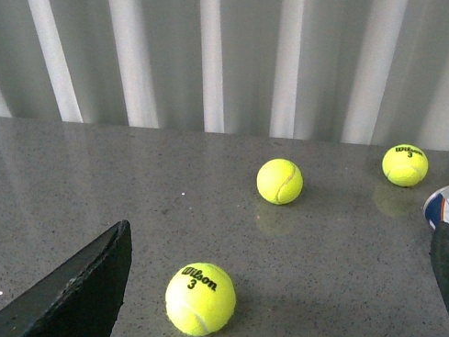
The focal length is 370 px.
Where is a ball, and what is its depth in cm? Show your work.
Location: (200, 298)
Endpoints: (201, 263), (201, 336)
Size in pixels = 336 - 263 = 73 px
True size: about 6.6 cm
Depth = focal length * true size / size in pixels = 370 * 6.6 / 73 = 33.5 cm
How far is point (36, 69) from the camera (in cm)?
70.8
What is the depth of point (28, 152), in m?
0.63
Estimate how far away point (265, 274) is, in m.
0.43
